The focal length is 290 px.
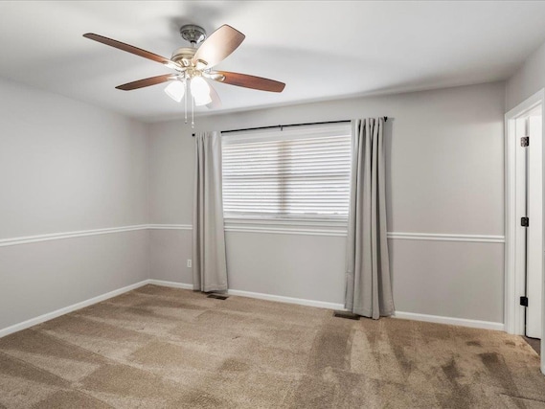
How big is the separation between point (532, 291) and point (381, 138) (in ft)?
6.39

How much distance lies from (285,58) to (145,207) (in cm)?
301

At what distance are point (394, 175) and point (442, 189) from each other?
0.48 m

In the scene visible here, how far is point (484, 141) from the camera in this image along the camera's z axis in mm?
2870

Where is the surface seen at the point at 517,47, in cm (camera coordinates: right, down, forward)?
(181, -116, 219)

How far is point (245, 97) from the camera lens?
10.6 ft

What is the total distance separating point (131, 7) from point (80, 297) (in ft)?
10.2

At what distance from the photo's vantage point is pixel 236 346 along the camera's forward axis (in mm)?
2523

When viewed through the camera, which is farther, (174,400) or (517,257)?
(517,257)

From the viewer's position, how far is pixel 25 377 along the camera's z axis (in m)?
2.05

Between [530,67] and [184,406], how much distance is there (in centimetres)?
351

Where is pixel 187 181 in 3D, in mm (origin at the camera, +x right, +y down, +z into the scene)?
(-1200, -322, 4103)

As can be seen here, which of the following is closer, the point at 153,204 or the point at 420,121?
the point at 420,121

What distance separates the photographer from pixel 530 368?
220 centimetres

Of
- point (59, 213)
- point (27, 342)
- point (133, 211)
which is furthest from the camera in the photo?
point (133, 211)

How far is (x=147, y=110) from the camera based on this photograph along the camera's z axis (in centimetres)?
371

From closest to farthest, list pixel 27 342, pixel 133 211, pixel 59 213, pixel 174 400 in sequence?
pixel 174 400 < pixel 27 342 < pixel 59 213 < pixel 133 211

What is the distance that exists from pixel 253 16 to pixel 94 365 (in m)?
2.71

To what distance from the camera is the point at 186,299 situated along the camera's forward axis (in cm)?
366

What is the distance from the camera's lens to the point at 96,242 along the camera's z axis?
3564 millimetres

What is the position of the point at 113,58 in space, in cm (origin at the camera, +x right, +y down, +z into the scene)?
(-128, -117, 233)

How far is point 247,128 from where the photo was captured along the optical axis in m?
3.74
